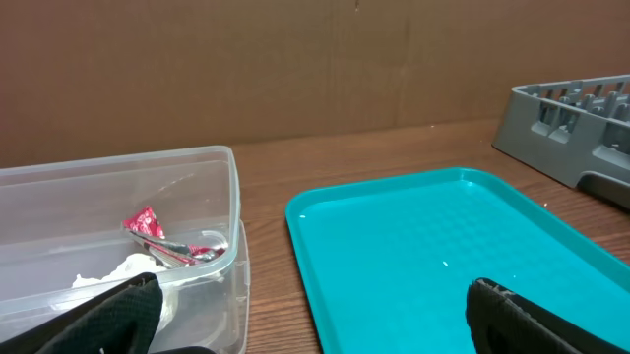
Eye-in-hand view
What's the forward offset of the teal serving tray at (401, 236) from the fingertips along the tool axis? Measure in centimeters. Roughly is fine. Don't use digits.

Twenty-three centimetres.

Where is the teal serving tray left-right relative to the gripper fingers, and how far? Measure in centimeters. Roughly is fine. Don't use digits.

Right: ten centimetres.

